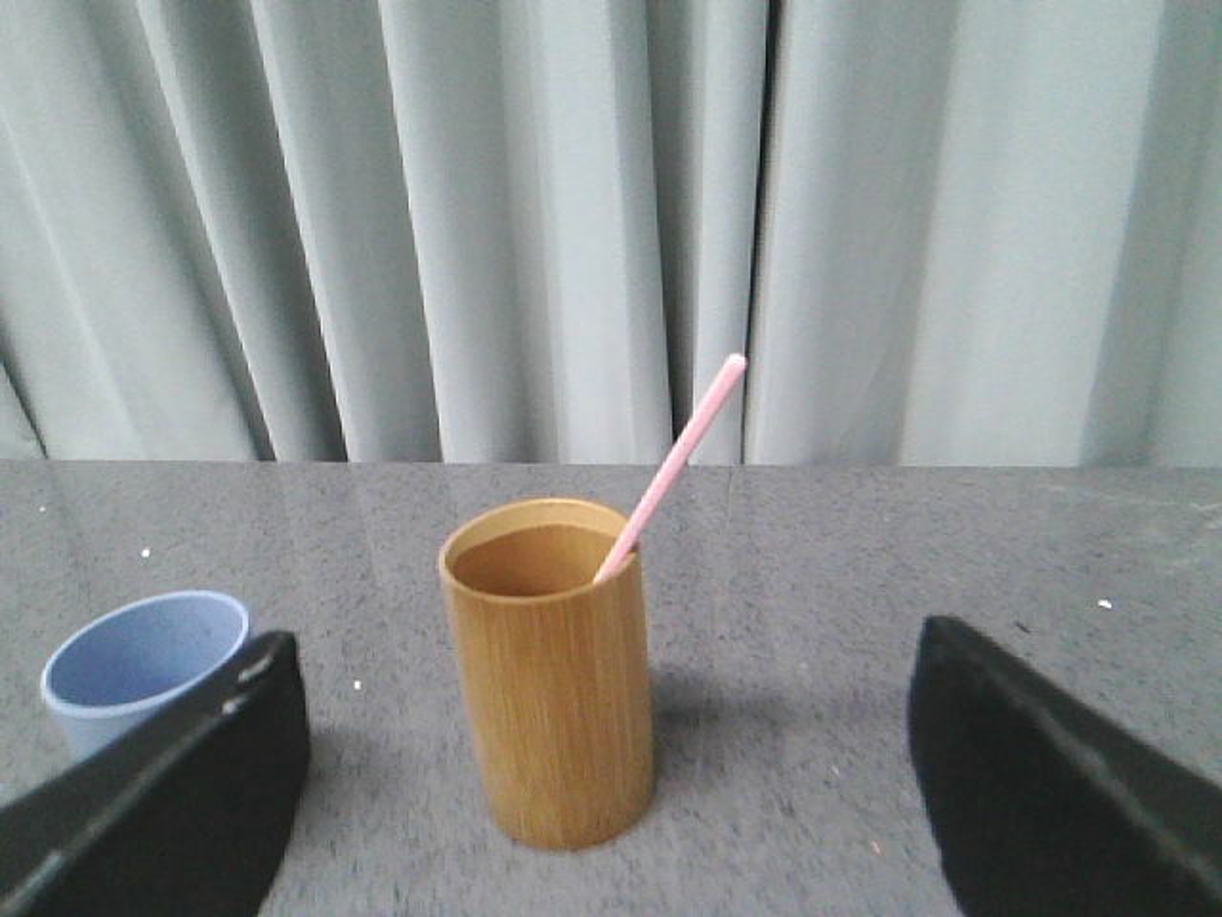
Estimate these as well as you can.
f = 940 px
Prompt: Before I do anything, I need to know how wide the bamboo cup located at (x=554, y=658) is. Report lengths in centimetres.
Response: Approximately 7 centimetres.

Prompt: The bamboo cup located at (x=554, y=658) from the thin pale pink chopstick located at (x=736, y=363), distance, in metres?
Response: Approximately 0.13 metres.

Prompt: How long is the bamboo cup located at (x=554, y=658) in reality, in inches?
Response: Approximately 6 inches.

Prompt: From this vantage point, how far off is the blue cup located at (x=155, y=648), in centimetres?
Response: Approximately 41 centimetres.

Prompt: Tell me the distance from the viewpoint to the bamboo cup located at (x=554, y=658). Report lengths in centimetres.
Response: Approximately 36 centimetres.

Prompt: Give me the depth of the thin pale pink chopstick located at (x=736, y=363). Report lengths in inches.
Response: Approximately 13 inches.

